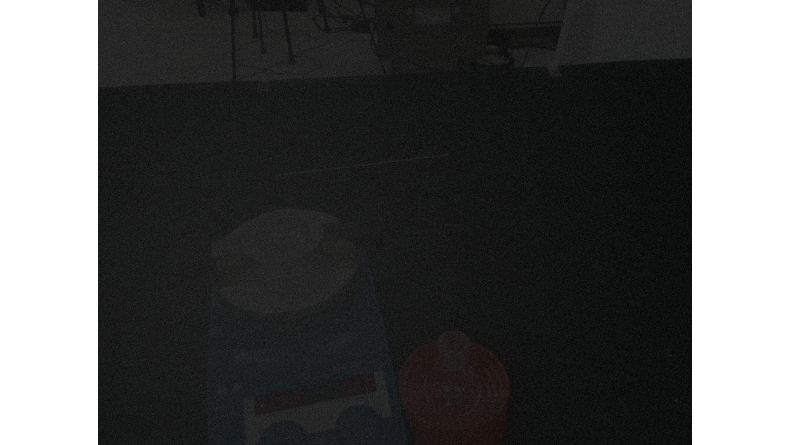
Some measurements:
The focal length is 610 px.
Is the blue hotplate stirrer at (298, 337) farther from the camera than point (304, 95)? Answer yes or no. No
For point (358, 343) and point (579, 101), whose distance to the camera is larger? Point (579, 101)
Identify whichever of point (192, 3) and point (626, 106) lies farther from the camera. Point (192, 3)
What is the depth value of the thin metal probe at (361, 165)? 33.4 in
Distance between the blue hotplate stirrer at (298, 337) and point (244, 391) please 2.5 in
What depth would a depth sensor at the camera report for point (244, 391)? 20.4 in
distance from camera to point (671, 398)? 22.2 in
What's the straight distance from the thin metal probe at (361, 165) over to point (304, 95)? 8.8 in
